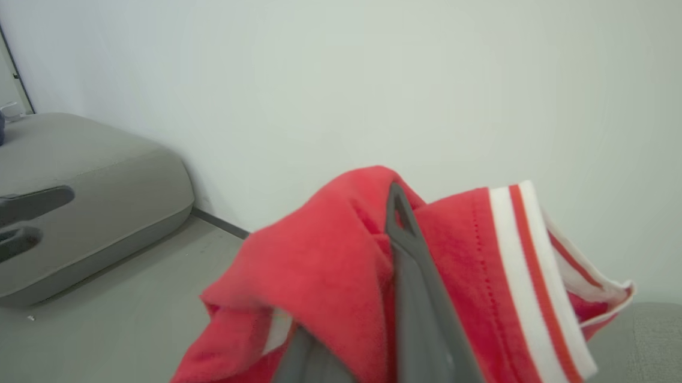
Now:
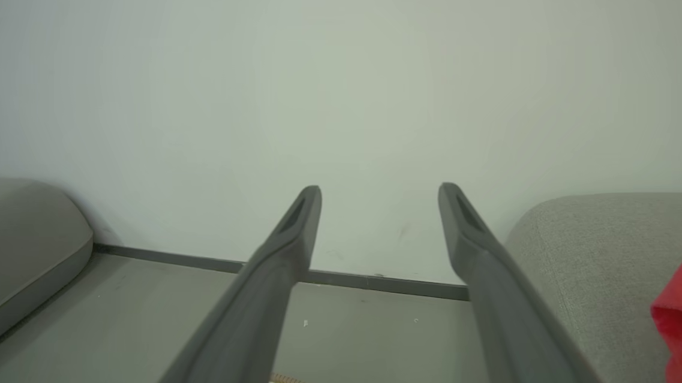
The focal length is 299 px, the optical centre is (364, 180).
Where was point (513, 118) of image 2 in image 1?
[639, 208]
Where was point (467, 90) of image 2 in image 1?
[593, 167]
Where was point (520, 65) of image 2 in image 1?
[663, 157]
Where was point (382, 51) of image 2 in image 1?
[508, 110]
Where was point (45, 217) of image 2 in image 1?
[163, 178]
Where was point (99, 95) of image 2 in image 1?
[234, 90]
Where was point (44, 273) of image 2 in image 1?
[150, 223]
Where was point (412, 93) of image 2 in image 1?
[529, 155]
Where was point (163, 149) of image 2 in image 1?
[273, 146]
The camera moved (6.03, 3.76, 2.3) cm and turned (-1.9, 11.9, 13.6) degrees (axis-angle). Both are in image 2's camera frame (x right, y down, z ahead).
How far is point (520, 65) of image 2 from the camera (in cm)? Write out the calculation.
In image 1: (663, 157)
Lens distortion: too large to triangulate
Depth ≈ 40.9 cm
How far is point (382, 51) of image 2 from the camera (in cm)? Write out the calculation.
In image 1: (508, 110)
Lens distortion: small
Without the rotation = (508, 110) rotated by (1.9, -11.9, -13.6) degrees = (419, 81)
Shift in x = 419 − 382 = 37 px
Pixels from centre = 419 − 364 = 55 px
Depth = (focal length × move right − pixels from centre × move ahead) / shift = (299 × 6.03 − 55 × 2.3) / 37 = (1802.97 − 126.5) / 37 = 1676.47 / 37 = 45.3 cm
